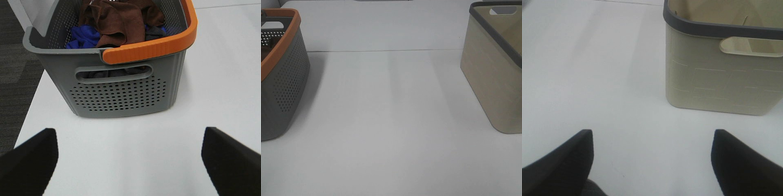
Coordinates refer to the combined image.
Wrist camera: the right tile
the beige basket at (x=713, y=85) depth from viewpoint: 0.339 metres
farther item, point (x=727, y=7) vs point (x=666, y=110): point (x=727, y=7)
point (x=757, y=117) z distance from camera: 0.402 metres
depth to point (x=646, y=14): 0.624 metres
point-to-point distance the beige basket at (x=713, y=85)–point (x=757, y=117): 0.136 metres
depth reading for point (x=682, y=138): 0.372 metres
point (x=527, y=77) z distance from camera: 0.463 metres
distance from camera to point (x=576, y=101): 0.422 metres
